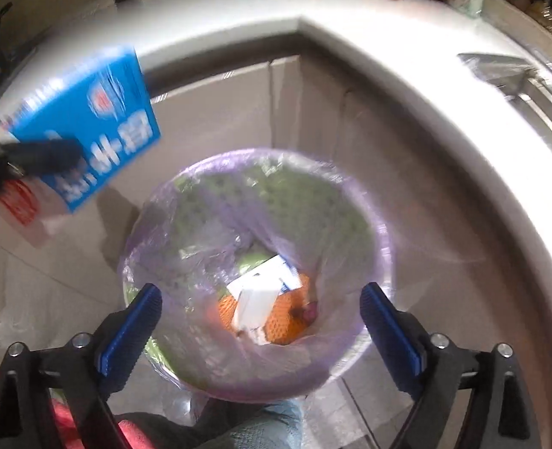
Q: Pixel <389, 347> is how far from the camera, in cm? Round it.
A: 9
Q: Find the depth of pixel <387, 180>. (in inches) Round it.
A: 9
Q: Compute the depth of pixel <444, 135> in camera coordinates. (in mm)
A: 128
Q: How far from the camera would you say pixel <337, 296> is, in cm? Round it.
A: 31
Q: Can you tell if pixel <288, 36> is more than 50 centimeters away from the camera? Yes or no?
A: No.
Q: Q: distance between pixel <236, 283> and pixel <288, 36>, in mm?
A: 371
